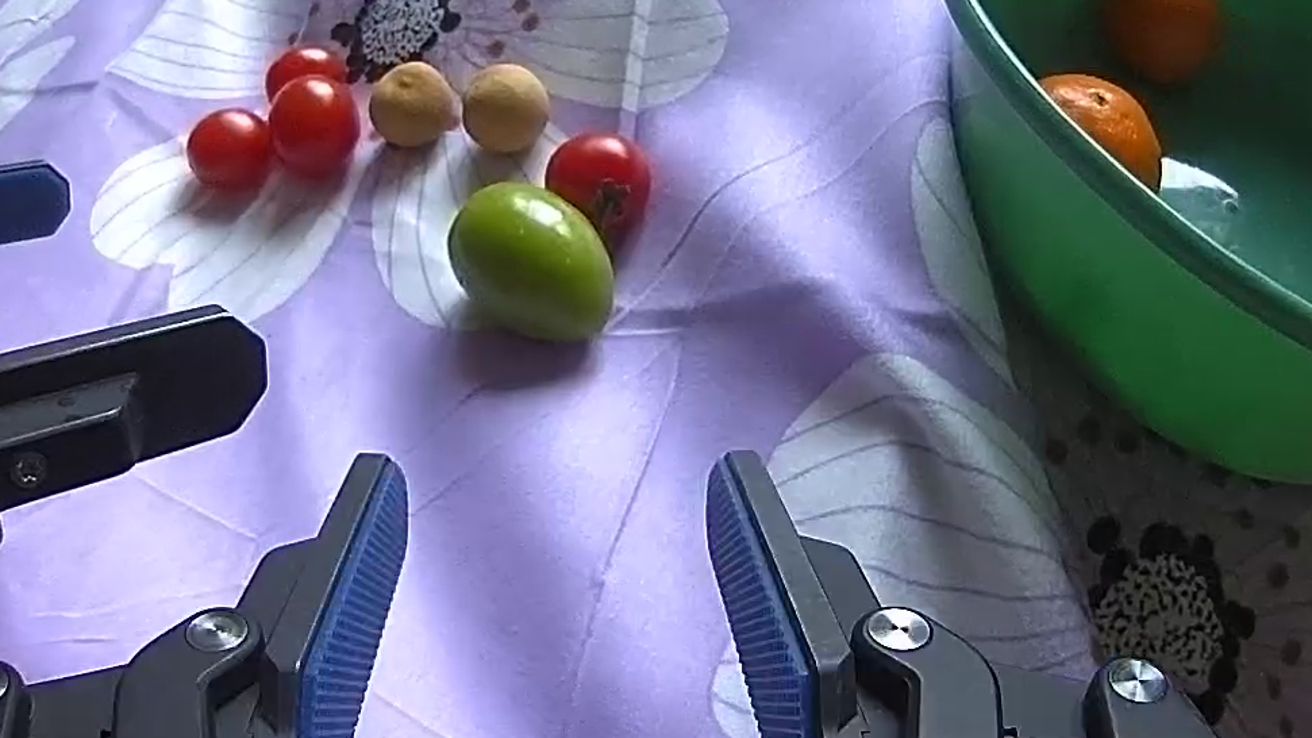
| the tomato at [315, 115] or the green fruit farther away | The tomato. |
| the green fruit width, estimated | 4.3 centimetres. |
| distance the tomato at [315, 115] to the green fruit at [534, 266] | 9.9 centimetres. |
